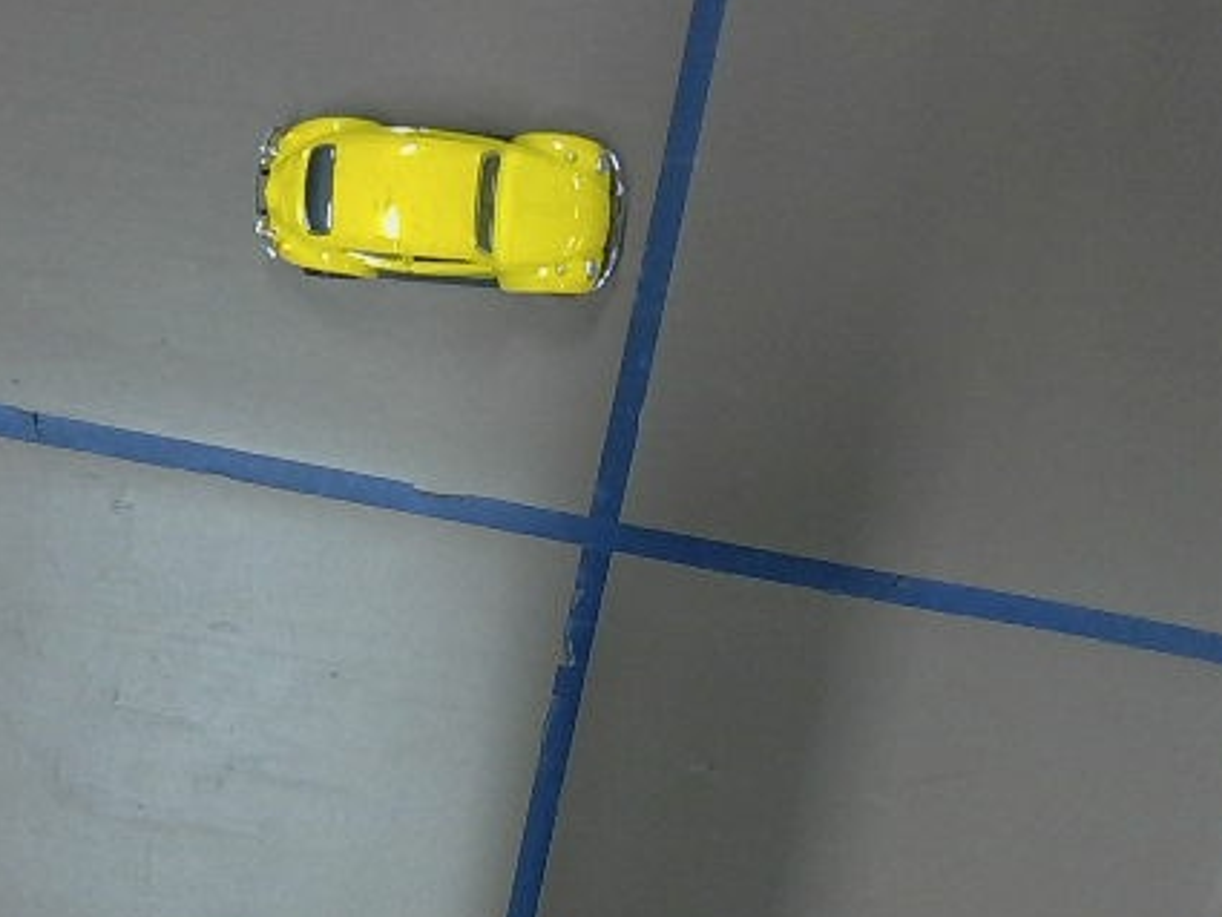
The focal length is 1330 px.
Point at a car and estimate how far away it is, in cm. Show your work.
Position in the image: (363, 199)
Edges: (260, 190), (621, 218)
Apparent size = sqrt((621 - 260)^2 + (218 - 190)^2) = 362 px
Physical size: about 11.2 cm
Distance from the camera = focal length * physical size / apparent size = 1330 * 11.2 / 362 = 41.1 cm
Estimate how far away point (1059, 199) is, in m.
0.421
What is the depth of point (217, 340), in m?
0.436
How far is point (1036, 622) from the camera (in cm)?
44.7
